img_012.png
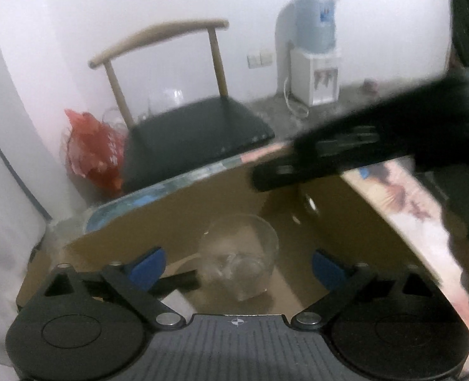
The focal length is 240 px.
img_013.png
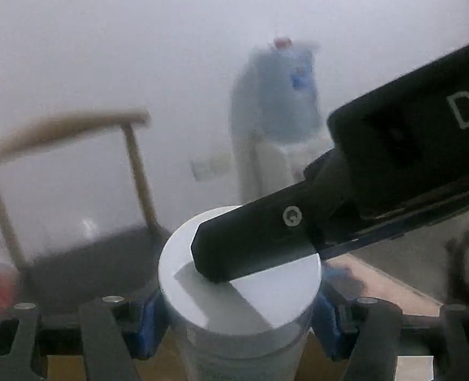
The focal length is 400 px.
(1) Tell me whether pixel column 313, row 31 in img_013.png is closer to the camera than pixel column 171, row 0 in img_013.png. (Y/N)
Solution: N
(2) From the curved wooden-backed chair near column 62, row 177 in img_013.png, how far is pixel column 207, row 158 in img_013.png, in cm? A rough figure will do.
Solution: The distance is about 62 centimetres.
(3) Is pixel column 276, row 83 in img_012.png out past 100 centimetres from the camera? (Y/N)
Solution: Y
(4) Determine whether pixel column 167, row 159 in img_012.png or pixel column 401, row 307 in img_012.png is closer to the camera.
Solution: I'd say pixel column 401, row 307 in img_012.png.
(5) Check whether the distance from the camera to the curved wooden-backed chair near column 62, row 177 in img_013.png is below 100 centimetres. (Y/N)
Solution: N
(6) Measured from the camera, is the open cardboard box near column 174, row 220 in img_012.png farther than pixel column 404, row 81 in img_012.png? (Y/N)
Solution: N
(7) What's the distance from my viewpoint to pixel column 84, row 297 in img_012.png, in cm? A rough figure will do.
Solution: Pixel column 84, row 297 in img_012.png sits about 6 centimetres away.
